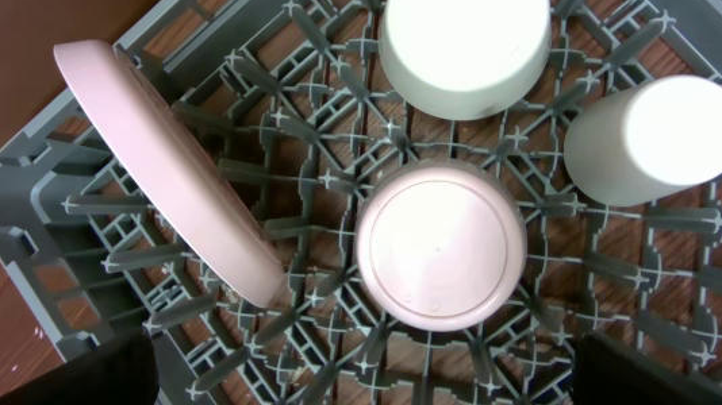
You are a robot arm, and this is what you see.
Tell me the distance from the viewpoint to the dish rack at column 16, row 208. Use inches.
13.3 in
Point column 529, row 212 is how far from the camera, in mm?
332 mm
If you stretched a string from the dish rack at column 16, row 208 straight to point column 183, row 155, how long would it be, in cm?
23.9 cm
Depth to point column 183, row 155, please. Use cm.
19.2 cm
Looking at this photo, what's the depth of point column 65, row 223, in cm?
37.0 cm
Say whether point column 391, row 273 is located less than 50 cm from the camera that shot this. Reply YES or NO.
YES
